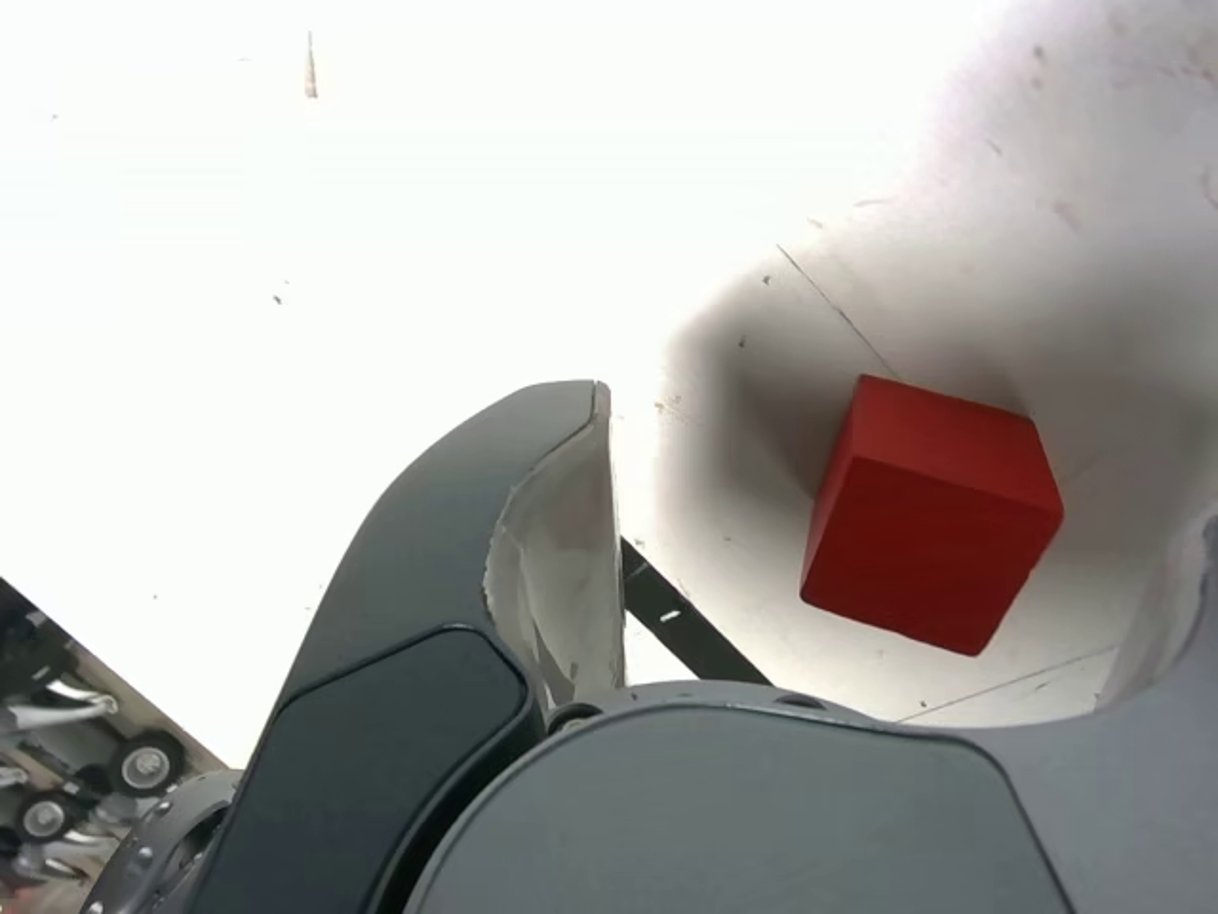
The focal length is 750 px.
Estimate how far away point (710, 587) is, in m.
0.224
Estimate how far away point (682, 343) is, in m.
0.187
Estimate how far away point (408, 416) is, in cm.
22.8
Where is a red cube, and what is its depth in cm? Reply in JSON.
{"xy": [925, 509], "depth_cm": 14.4}
